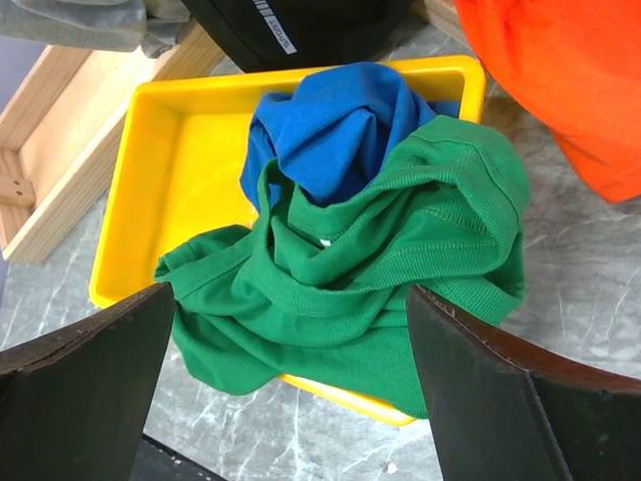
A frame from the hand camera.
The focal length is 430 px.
Suppose the picture is shown in a mirror. Does the orange T-shirt at [560, 42] then appear on the right?
no
Could the gripper sweep through the whole right half of the photo and hit the part of the orange T-shirt at [560, 42]?
yes
